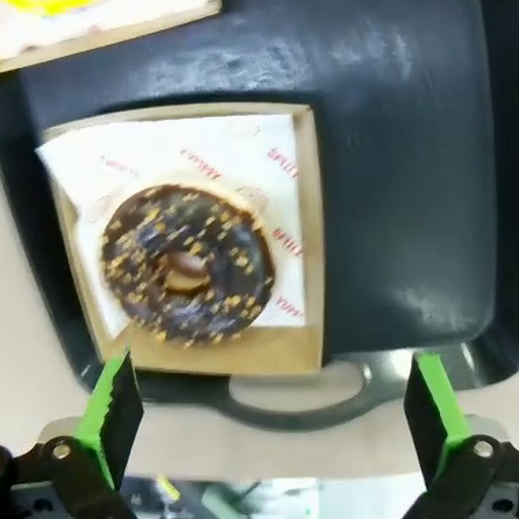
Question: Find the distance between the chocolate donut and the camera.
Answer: About 243 mm from the camera.

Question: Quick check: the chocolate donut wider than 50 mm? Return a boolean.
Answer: true

